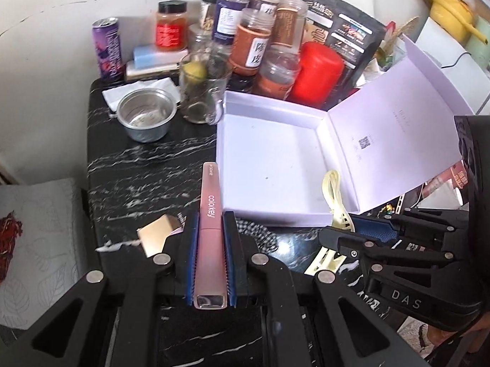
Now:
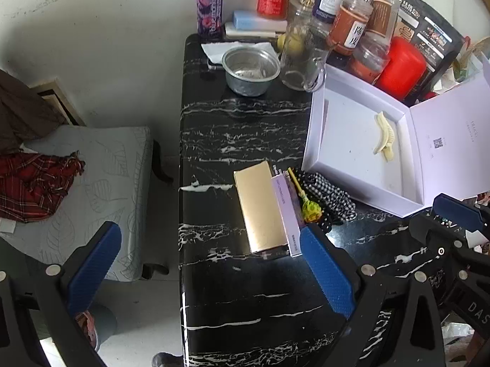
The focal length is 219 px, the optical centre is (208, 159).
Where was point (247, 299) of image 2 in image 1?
[183, 343]
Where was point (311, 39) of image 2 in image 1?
[212, 64]
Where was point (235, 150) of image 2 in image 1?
[140, 203]
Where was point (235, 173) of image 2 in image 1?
[138, 230]
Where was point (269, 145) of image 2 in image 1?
[174, 191]
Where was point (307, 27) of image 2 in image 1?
[209, 51]
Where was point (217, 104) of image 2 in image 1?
[119, 156]
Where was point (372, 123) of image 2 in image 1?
[288, 137]
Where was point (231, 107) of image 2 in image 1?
[133, 157]
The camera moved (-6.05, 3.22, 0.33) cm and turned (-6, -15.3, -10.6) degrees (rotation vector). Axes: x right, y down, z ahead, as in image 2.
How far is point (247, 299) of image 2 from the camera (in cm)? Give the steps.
In image 1: (183, 343)
Lens distortion: too large to triangulate
Depth ≈ 22.4 cm
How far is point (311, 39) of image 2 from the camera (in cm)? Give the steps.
In image 1: (212, 64)
Lens distortion: too large to triangulate
Depth ≈ 36.3 cm
